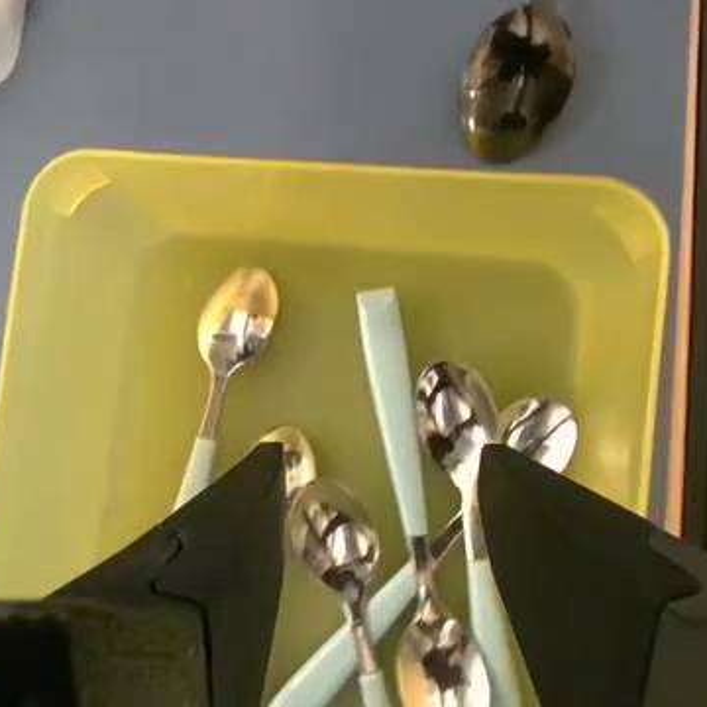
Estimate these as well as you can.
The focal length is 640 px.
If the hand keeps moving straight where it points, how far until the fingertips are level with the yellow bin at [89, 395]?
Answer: 0.119 m.
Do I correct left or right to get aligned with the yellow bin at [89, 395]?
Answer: Left.
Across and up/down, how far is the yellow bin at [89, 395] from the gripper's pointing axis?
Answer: 0.098 m left / 0.037 m down.
